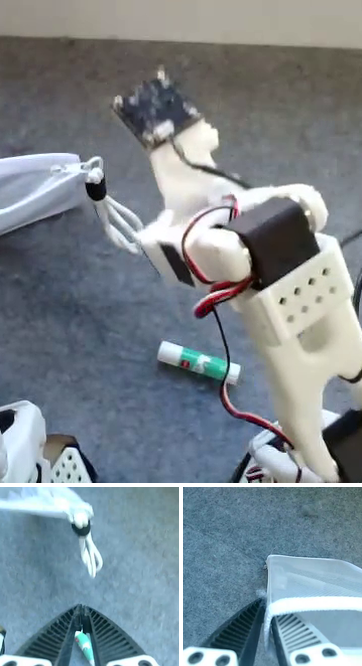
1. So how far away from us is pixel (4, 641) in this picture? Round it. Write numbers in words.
thirty centimetres
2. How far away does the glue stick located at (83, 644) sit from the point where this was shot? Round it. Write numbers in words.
twenty-eight centimetres
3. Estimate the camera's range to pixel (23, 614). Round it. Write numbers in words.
thirty centimetres
